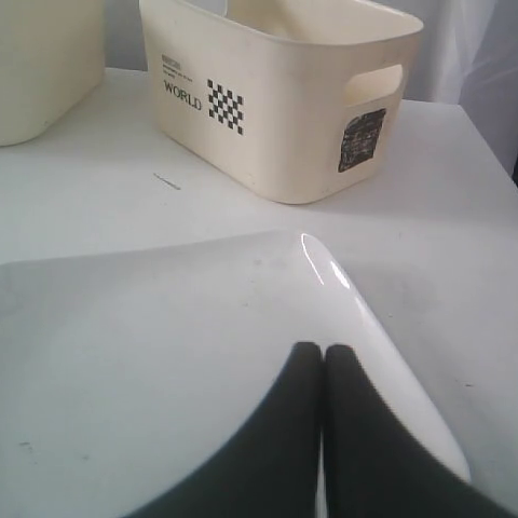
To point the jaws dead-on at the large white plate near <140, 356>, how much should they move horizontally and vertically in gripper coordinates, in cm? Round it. left by 11 cm; down by 11 cm
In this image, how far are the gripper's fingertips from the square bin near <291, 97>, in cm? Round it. 31 cm
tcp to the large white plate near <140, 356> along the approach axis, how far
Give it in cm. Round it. 17 cm
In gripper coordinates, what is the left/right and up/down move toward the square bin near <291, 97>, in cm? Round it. left by 2 cm; up by 3 cm
